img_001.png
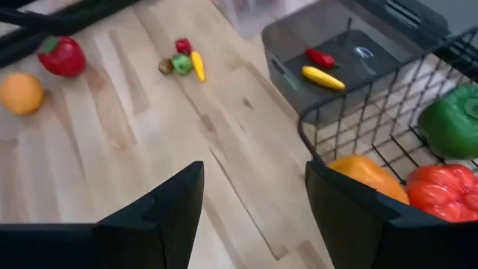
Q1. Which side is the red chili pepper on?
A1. Right

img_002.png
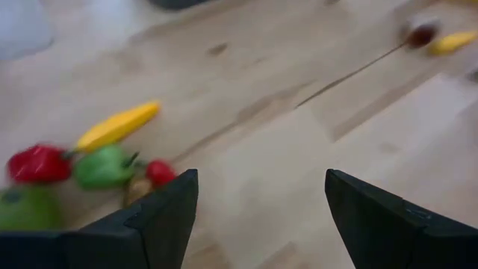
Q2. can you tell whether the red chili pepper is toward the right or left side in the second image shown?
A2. Left

